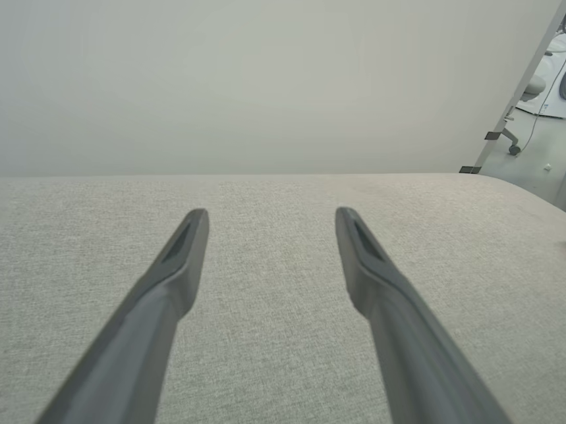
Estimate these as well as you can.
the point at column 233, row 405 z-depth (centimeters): 18
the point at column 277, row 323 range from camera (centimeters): 22
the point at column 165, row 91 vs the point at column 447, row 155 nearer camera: point at column 165, row 91
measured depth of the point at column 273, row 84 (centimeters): 56
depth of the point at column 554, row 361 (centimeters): 25
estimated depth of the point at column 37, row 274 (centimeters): 22
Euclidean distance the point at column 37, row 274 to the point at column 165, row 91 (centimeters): 39
